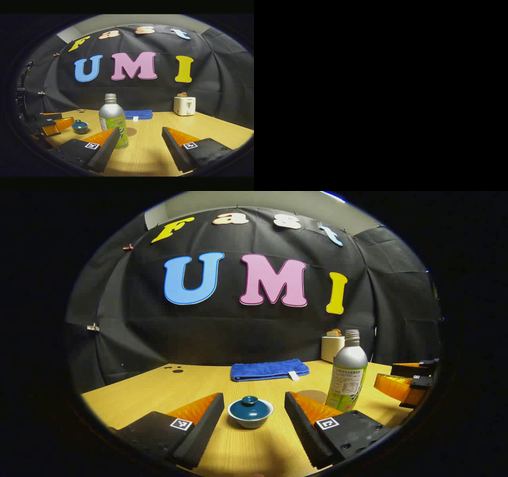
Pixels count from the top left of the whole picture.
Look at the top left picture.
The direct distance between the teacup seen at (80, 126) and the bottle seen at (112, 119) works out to twenty-two centimetres.
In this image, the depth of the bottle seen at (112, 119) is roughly eighteen centimetres.
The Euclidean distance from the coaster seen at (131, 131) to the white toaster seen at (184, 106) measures thirty-eight centimetres.
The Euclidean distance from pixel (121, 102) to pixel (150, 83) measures thirty centimetres.
